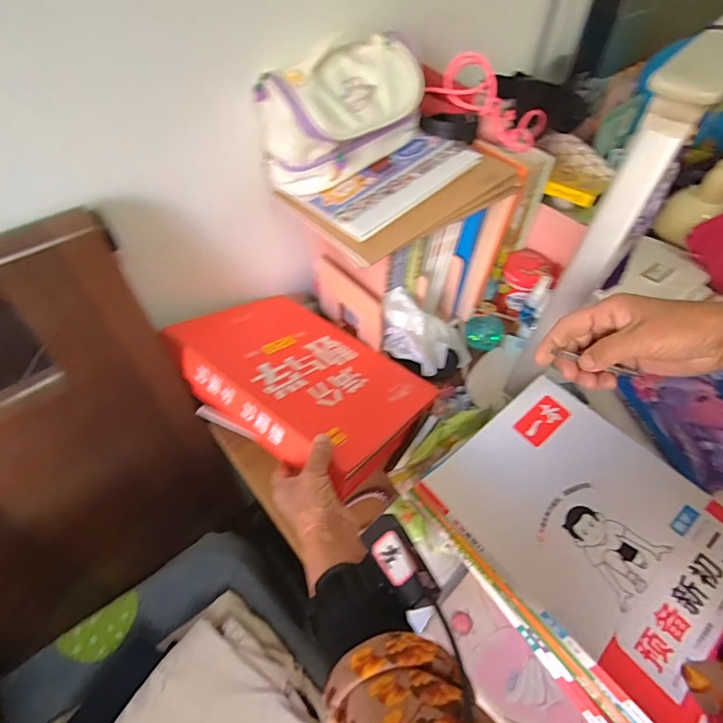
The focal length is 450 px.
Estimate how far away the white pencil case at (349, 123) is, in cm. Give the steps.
Edge pixels: (263, 147), (422, 70)
Actual size ≈ 20.6 cm
Size in the image = √((422 − 263)² + (147 − 70)²) = 177 px
Distance from the camera = focal length × actual size / size in the image = 450 × 20.6 / 177 = 52.4 cm
